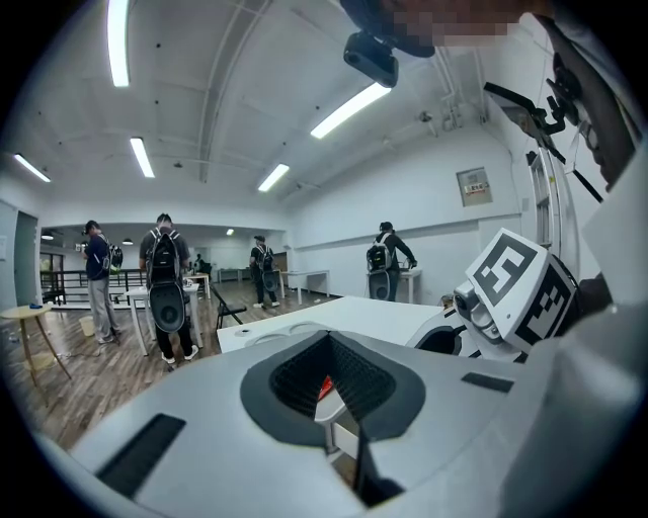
Would pixel x=350, y=250 be more than 24 feet from the camera in this shot?
[A] Yes [B] No
-> B
Pixel x=363, y=147 and pixel x=300, y=239: which one is nearer to the camera?
[A] pixel x=300, y=239 [B] pixel x=363, y=147
-> B
Need to know if pixel x=368, y=136 is further from the camera than pixel x=324, y=169.
[A] Yes [B] No
-> B
Please report the distance between the lens and pixel x=380, y=159.
[A] 4.7 feet [B] 15.1 feet [C] 8.4 feet
-> C
How far is pixel x=363, y=147 from pixel x=350, y=250?
[A] 12.1 feet [B] 6.8 feet
-> B
What's the 3D distance pixel x=380, y=159 to pixel x=368, y=136?
[A] 3.4 feet [B] 1.6 feet
-> B
What distance separates pixel x=259, y=316 from the camera?
[A] 17.4 feet [B] 8.5 feet
-> B
